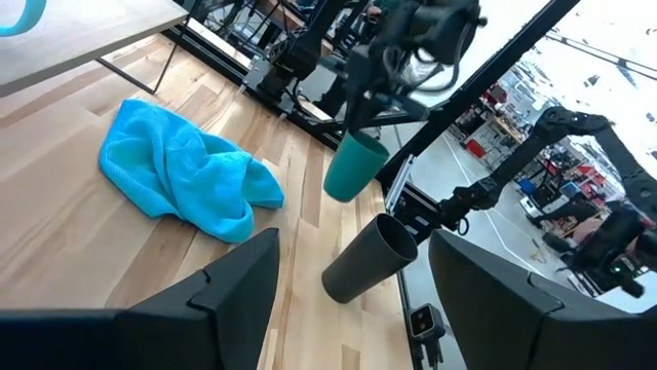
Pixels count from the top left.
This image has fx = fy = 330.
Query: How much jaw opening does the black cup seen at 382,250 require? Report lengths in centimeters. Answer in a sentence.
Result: A gripper closing on the black cup seen at 382,250 needs an opening of about 6.3 centimeters.
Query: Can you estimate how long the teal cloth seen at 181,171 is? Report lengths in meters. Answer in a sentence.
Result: Judging from the image, the teal cloth seen at 181,171 is about 0.200 meters long.
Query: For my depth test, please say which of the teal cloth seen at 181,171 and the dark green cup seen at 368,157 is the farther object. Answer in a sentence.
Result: From the camera's viewpoint, the farther of the teal cloth seen at 181,171 and the dark green cup seen at 368,157 is the dark green cup.
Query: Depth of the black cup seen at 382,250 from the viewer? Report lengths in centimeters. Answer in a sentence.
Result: Along the camera's viewing axis, the black cup seen at 382,250 is 41.6 centimeters out.
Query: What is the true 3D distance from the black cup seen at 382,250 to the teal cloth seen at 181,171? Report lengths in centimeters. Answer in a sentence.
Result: The direct distance between the black cup seen at 382,250 and the teal cloth seen at 181,171 works out to 26.7 centimeters.
